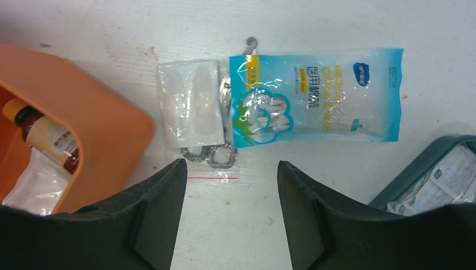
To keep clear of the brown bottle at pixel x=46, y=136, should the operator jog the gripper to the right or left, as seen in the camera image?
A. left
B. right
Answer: B.
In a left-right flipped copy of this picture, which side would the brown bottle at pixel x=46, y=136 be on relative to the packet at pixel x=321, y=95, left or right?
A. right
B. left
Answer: A.
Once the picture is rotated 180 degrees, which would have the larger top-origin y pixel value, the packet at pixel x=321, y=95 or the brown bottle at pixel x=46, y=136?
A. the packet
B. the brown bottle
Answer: A.
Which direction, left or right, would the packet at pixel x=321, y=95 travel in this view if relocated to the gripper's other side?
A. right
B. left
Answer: B.
